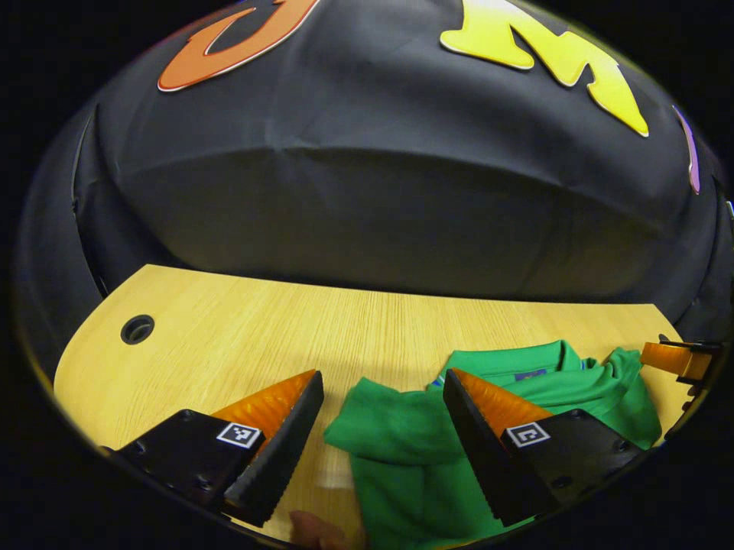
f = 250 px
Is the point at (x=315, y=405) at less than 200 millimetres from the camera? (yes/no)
yes

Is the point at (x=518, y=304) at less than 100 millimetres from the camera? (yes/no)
no

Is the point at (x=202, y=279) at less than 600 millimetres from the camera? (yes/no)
yes

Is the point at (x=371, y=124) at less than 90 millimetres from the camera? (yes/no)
no

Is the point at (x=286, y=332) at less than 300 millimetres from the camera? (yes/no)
yes

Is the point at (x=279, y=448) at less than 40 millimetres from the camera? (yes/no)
no

